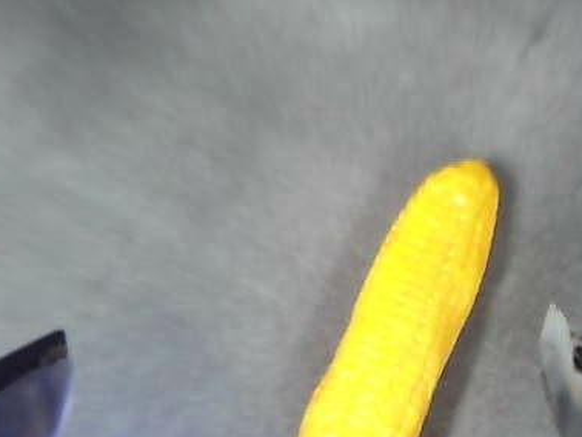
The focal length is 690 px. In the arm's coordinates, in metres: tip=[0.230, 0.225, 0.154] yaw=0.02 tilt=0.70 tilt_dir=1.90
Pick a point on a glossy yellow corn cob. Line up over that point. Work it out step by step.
Glossy yellow corn cob: pixel (367, 411)
Spot straight below the gripper: (401, 388)
Offset right in the picture ≈ -0.006 m
Offset up in the picture ≈ -0.010 m
Picture right, in the arm's axes = (cos(yaw), sin(yaw)) = (cos(0.02), sin(0.02)) = (1.000, 0.020)
Picture up, in the arm's axes = (-sin(yaw), cos(yaw)) = (-0.020, 1.000)
Move = offset right * picture right + offset up * picture up = -0.006 * (1.000, 0.020) + (-0.010) * (-0.020, 1.000) = (-0.006, -0.010) m
Goal = tip + move = (0.230, 0.225) + (-0.006, -0.010) = (0.224, 0.215) m
Length of the move = sqrt((-0.006)^2 + (-0.010)^2) = 0.012 m
Already lined up (within 0.02 m)? 0.012 < 0.02, so yes
